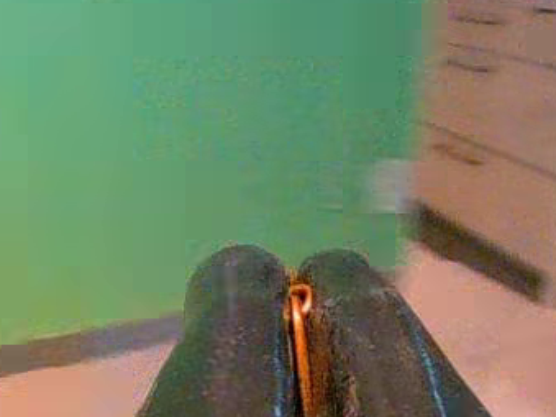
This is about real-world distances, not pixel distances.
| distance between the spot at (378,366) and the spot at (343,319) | 1 centimetre |
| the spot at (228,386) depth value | 6 centimetres |
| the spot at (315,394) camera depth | 7 centimetres |
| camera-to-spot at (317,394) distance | 7 centimetres |
